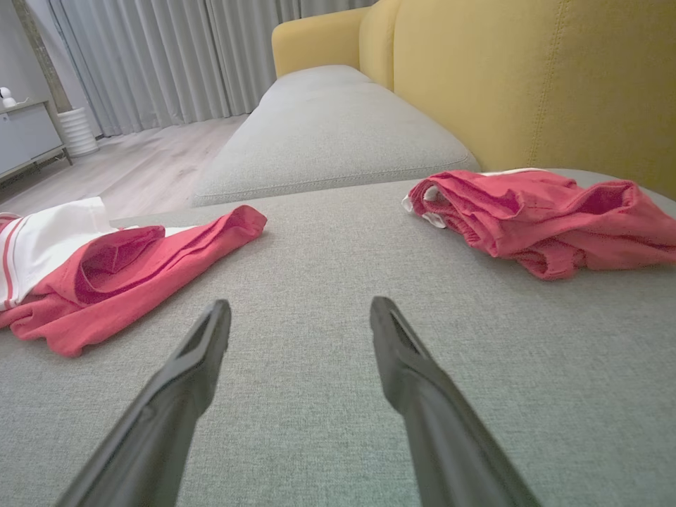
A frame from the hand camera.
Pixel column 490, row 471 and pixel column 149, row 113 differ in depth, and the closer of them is pixel column 490, row 471.
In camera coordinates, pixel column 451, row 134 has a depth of 75.9 cm.
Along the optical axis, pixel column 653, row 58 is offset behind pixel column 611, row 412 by 32.6 cm.
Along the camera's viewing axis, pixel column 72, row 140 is 275.9 cm out.
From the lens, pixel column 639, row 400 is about 18.2 cm away.
